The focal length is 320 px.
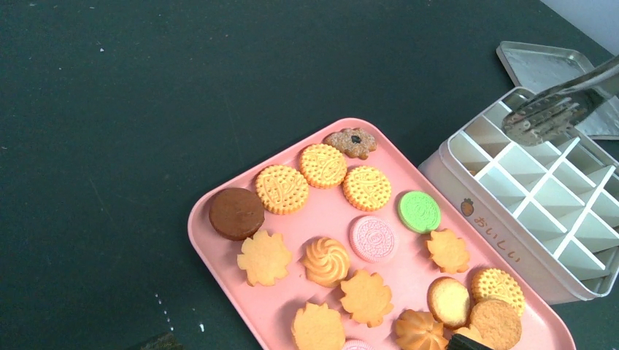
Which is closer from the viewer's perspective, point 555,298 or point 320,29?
point 555,298

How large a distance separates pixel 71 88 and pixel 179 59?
10.6 cm

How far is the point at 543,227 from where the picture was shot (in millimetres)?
293

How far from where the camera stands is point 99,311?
8.62 inches

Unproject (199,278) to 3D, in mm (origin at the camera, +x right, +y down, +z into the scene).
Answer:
(-87, 78, 244)

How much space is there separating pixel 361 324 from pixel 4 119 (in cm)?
34.7

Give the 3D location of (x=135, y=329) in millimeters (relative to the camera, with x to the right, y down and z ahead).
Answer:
(-123, 106, 219)

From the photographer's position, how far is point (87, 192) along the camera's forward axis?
0.256 meters

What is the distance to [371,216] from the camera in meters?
0.295

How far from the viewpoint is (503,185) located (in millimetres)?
304

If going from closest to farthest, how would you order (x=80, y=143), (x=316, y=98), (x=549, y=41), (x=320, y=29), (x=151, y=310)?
(x=151, y=310) < (x=80, y=143) < (x=316, y=98) < (x=320, y=29) < (x=549, y=41)

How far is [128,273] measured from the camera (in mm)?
234

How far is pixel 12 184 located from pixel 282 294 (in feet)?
0.749

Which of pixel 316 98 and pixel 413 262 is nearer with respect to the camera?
pixel 413 262

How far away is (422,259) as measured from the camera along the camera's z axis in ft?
0.959

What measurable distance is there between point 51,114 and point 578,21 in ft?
2.847

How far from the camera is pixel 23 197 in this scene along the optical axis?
24.3cm

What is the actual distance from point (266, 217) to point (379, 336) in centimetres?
13.3

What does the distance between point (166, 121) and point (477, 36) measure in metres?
0.492

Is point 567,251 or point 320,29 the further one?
point 320,29

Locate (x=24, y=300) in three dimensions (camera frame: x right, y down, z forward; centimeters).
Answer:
(-19.4, 8.3, 21.3)

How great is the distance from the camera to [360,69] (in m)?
0.407

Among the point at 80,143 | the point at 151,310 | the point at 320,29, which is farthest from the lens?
the point at 320,29
